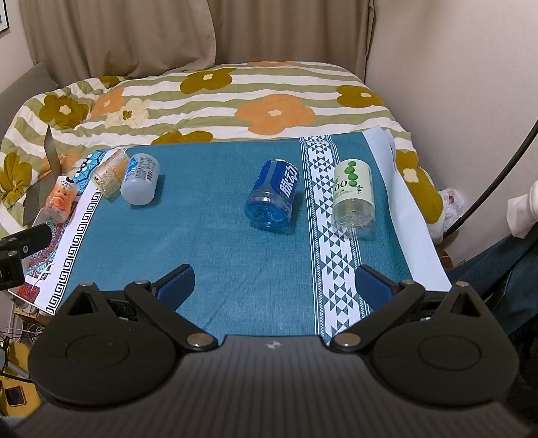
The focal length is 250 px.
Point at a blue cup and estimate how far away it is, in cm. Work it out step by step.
Location: (274, 195)
Edge pixels: (264, 230), (279, 159)
Apparent size = sqrt((279 - 264)^2 + (230 - 159)^2) = 73 px
Actual size ≈ 10.4 cm
Depth = focal length * actual size / apparent size = 250 * 10.4 / 73 = 35.6 cm
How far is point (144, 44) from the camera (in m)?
1.137
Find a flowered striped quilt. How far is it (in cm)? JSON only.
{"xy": [219, 98], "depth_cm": 97.6}
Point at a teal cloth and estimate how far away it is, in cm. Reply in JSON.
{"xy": [208, 209], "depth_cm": 39.1}
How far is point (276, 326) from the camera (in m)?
0.277
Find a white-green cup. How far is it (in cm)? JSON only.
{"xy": [353, 199], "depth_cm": 32.1}
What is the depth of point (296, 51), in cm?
130.9
